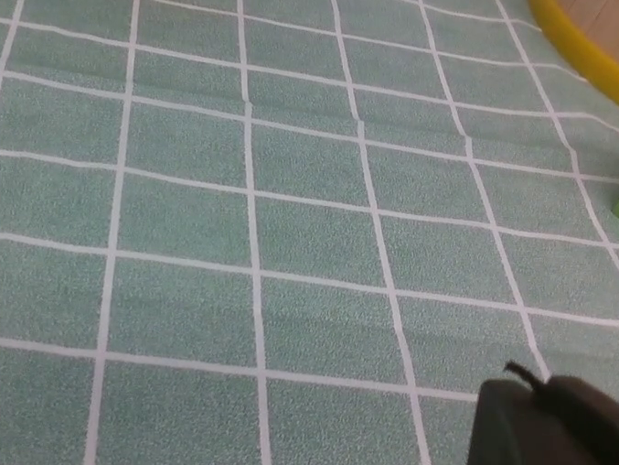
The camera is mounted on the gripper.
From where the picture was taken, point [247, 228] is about 28.2 cm away.
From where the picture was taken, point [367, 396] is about 25.0 cm away.
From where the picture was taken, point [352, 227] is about 30.0 cm away.
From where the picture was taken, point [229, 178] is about 29.7 cm away.
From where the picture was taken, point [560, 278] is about 31.6 cm away.
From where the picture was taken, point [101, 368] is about 22.6 cm away.
